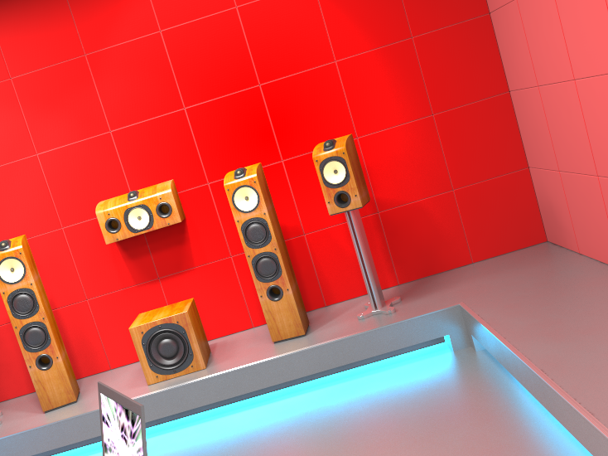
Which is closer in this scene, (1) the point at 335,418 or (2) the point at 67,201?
(1) the point at 335,418

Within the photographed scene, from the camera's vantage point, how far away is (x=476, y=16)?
15.3 ft

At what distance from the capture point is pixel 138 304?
4.80 meters

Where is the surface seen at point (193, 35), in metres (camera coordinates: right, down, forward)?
(-0.70, -1.21, 4.60)

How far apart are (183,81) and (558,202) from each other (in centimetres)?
241

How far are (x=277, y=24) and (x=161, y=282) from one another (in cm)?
181

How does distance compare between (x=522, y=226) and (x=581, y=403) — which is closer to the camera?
(x=581, y=403)

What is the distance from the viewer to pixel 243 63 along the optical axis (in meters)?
4.64

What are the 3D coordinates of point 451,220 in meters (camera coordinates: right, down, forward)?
(0.95, -0.05, 4.82)

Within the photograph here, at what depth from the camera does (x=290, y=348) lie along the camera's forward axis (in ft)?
13.7

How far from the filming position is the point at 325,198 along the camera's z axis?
425cm

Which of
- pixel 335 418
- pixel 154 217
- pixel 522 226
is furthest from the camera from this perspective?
pixel 522 226

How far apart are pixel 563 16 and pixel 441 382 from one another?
1893mm

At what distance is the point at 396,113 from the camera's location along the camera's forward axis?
4717 mm

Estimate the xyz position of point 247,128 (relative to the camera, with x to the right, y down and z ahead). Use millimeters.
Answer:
(-363, -637, 4685)

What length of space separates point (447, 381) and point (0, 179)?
3038 mm

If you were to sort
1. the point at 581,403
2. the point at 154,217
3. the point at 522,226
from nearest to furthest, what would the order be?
1. the point at 581,403
2. the point at 154,217
3. the point at 522,226

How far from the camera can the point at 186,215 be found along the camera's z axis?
15.5 ft

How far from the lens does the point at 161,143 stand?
4.67m

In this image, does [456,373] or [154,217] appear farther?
[154,217]

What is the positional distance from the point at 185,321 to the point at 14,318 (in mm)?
1008

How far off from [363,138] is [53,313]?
2.33m

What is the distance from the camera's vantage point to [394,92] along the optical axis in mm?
4701
